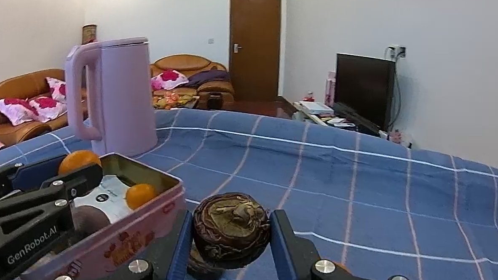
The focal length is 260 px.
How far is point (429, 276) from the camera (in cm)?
17.8
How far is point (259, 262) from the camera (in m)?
0.226
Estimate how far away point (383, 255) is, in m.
0.220
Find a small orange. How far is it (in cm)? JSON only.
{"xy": [141, 194], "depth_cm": 28.1}
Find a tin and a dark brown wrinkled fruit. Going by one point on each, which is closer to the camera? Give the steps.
Tin: pixel (142, 233), depth ≈ 23.0 cm
Dark brown wrinkled fruit: pixel (231, 230), depth ≈ 10.6 cm
Depths: 10.6 < 23.0
Closer to the camera: dark brown wrinkled fruit
